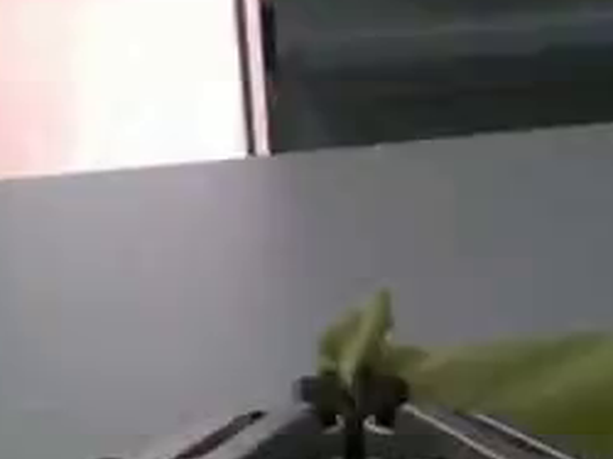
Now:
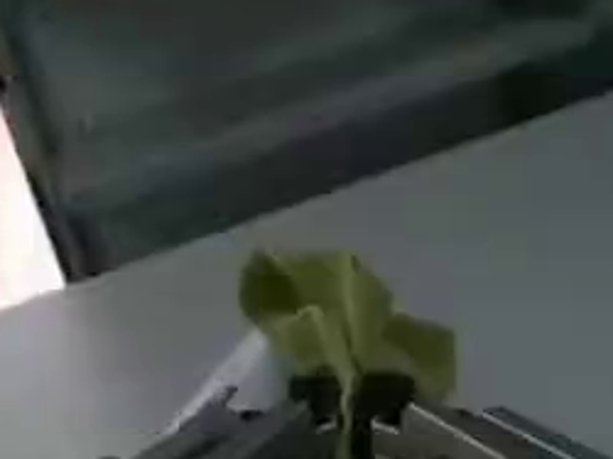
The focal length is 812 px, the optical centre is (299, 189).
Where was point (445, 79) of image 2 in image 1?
out of view
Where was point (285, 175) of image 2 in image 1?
[480, 84]
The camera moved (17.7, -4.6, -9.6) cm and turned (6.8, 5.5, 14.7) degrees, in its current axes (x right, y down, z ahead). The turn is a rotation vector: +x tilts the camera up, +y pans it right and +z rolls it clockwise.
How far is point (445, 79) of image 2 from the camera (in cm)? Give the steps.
In image 1: out of view, so can't triangulate
Depth by eye ≈ 126.6 cm
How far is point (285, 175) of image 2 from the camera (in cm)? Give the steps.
In image 1: (480, 84)
Lens distortion: small
Without the rotation = (480, 84) rotated by (-6.8, -5.5, -14.7) degrees = (379, 149)
Shift in x = 379 - 285 = 94 px
Pixels from centre = 379 - 299 = 80 px
Depth = (focal length × move right - pixels from centre × move ahead) / shift = (812 × 17.7 - 80 × (-9.6)) / 94 = (14372.4 - (-768)) / 94 = 15140.4 / 94 = 161.1 cm
